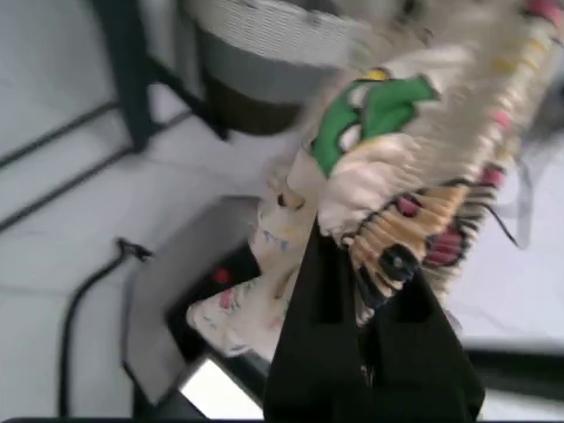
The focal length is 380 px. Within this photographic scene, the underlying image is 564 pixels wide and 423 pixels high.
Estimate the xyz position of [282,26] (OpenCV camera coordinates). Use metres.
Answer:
(0.003, -0.389, 0.803)

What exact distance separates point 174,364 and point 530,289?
108.4 cm

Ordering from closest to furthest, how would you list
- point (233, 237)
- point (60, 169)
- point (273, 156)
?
point (233, 237) < point (60, 169) < point (273, 156)

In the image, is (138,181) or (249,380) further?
(138,181)

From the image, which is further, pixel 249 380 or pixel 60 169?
pixel 60 169

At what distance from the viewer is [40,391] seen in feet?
2.726

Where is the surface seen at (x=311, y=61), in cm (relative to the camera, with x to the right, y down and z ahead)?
(7.3, -35.8, 90.9)

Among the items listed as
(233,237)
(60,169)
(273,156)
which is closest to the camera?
(233,237)

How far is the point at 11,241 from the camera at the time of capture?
0.933m

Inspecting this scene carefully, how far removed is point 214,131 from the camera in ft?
3.785

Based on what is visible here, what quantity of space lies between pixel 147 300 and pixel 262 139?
63.0cm

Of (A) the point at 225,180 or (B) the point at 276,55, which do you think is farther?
(A) the point at 225,180

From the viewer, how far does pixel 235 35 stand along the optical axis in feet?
2.755

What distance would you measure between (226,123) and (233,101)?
0.354ft

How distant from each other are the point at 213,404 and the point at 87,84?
101.0cm

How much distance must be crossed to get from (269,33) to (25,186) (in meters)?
0.702

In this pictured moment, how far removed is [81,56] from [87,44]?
0.166ft

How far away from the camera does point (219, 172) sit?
111.3 centimetres

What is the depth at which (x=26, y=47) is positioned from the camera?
1127 mm

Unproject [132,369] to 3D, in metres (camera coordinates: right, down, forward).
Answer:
(-0.257, 0.274, 0.678)

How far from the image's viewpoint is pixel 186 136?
113.0cm

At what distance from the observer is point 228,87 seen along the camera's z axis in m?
1.016

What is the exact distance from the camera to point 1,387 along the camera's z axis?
2.701 ft
